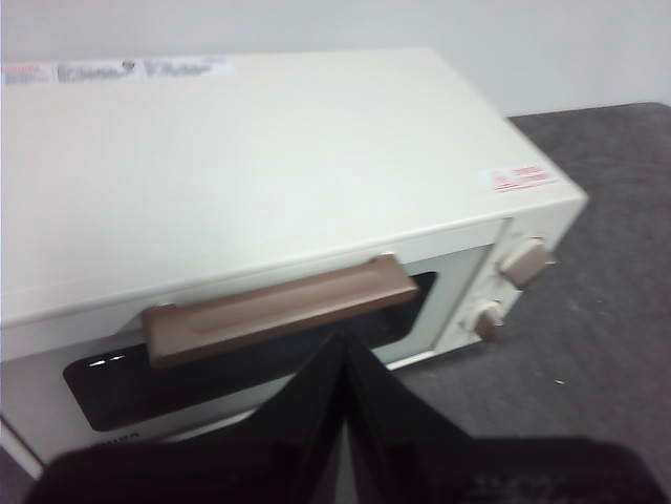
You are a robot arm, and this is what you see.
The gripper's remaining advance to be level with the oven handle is 98 mm.
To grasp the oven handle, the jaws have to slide left.
